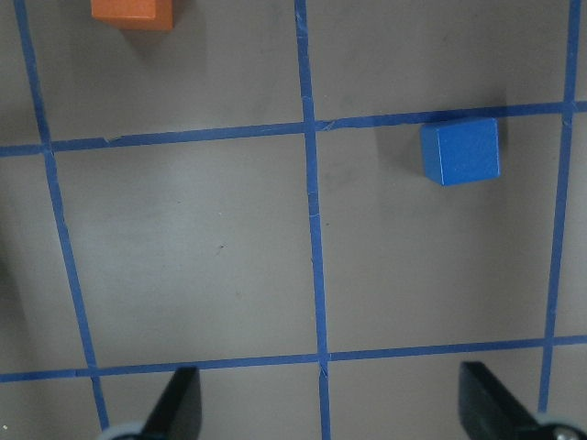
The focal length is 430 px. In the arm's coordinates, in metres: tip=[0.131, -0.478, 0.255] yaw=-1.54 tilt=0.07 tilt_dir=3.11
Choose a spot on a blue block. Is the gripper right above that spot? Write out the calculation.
Blue block: pixel (459, 148)
Going straight down, the gripper lands at: (309, 231)
Offset right in the image ≈ 0.121 m
Offset up in the image ≈ 0.077 m
Image right, in the arm's axes = (cos(yaw), sin(yaw)) = (cos(-1.54), sin(-1.54)) = (0.031, -1.000)
Image up, in the arm's axes = (-sin(yaw), cos(yaw)) = (1.000, 0.031)
Move = offset right · image right + offset up · image up = 0.121 · (0.031, -1.000) + 0.077 · (1.000, 0.031) = (0.081, -0.119) m
Goal = tip + move = (0.131, -0.478) + (0.081, -0.119) = (0.212, -0.597) m
Length of the move = √(0.081² + (-0.119)²) = 0.144 m
Lined up (within 0.02 m)? 0.144 ≥ 0.02, so no
